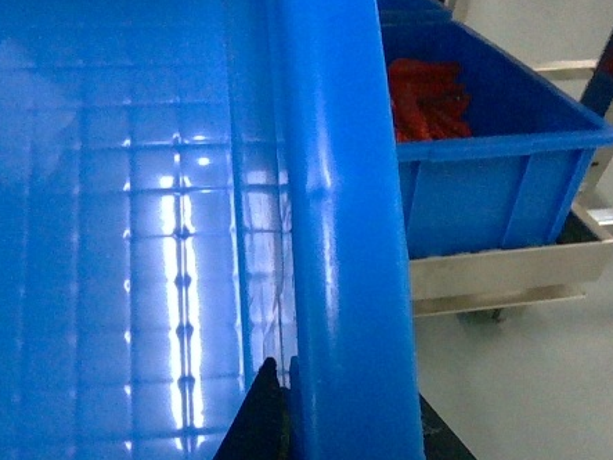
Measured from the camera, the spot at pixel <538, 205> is 726 millimetres away.
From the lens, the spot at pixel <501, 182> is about 689 millimetres away.
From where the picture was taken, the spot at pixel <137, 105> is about 250 millimetres away.
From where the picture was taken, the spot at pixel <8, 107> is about 241 millimetres away.
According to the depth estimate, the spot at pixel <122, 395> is 211 millimetres from the camera.
